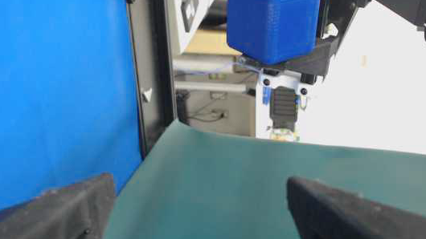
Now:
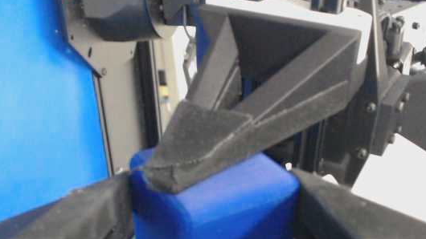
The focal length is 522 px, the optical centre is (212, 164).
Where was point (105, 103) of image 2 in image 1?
[133, 27]
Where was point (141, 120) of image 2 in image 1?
[156, 48]
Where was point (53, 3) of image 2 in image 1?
out of view
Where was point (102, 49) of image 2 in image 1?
out of view
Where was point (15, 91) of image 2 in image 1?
[75, 6]
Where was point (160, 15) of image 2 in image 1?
out of view
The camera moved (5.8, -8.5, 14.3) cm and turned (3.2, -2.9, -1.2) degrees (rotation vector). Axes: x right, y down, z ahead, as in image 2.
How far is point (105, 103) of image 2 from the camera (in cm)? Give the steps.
Match in image 1: (133, 27)
Lens distortion: small
Without the rotation = (133, 27) rotated by (-3.2, 2.9, 1.2) degrees = (163, 57)
Parallax in x = 163 - 105 = 58 px
Pixels from centre = 163 - 212 = -49 px
Depth = (focal length · move right - pixels from centre · move ahead) / parallax = (522 · 5.8 - (-49) · 14.3) / 58 = (3027.6 - (-700.7)) / 58 = 3728.3 / 58 = 64.3 cm
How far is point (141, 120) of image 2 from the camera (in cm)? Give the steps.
Match in image 1: (156, 48)
Lens distortion: small
Without the rotation = (156, 48) rotated by (-3.2, 2.9, 1.2) degrees = (185, 78)
Parallax in x = 185 - 141 = 44 px
Pixels from centre = 185 - 212 = -27 px
Depth = (focal length · move right - pixels from centre · move ahead) / parallax = (522 · 5.8 - (-27) · 14.3) / 44 = (3027.6 - (-386.1)) / 44 = 3413.7 / 44 = 77.6 cm
